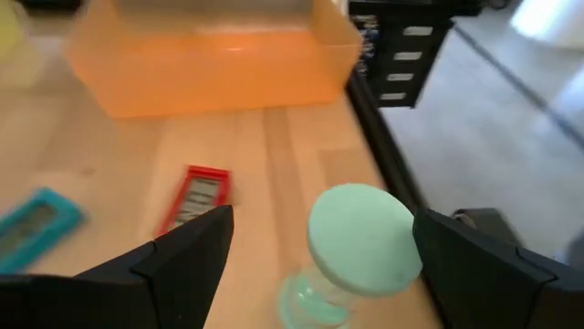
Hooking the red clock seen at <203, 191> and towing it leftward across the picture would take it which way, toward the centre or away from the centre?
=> away from the centre
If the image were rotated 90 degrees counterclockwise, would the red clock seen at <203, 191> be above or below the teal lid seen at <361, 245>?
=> below
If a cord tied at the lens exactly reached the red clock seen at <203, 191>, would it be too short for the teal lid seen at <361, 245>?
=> no
